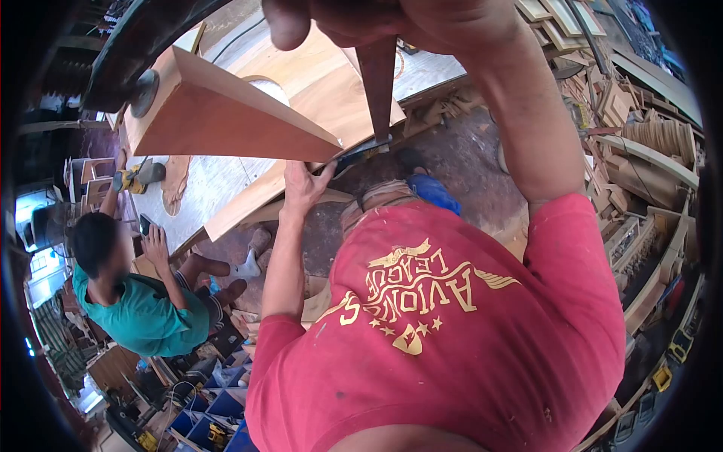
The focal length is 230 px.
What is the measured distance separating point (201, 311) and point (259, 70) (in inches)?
38.67

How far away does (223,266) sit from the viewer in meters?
1.20

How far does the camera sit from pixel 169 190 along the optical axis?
537 mm

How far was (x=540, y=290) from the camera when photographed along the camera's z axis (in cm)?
15.3

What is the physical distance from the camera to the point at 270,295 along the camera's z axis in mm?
391

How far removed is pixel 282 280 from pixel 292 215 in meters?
0.12

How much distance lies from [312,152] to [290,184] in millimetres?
115

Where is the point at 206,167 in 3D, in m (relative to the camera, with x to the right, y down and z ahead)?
(-0.428, -0.149, 0.522)

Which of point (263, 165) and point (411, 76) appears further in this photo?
point (263, 165)

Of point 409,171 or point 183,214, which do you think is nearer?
point 183,214

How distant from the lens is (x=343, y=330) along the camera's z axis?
223 millimetres

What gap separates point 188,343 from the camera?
0.74m

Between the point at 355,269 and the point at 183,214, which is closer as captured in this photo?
the point at 355,269

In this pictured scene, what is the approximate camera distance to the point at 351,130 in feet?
1.48

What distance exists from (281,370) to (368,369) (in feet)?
0.36

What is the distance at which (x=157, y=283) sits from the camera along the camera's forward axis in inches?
22.40

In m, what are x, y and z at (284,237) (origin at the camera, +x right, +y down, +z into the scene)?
(-0.147, 0.030, 0.424)

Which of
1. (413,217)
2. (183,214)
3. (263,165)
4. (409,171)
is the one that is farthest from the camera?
(409,171)

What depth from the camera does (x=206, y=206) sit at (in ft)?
1.76

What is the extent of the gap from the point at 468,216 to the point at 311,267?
1.03 metres

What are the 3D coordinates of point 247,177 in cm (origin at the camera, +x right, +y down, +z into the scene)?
(-27.8, -10.8, 51.0)

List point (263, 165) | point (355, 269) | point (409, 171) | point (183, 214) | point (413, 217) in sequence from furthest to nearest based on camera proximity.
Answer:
point (409, 171) > point (183, 214) > point (263, 165) > point (413, 217) > point (355, 269)

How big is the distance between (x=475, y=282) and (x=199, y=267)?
53.89 inches
